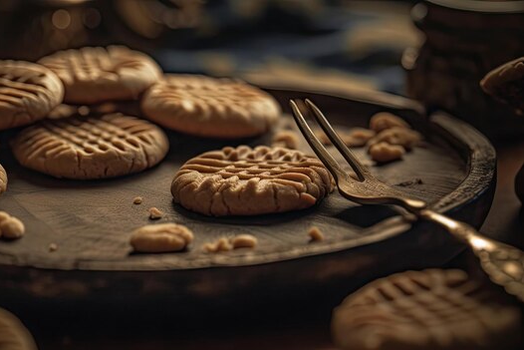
the fork tine at pixel 339,143 depth value (inches)	19
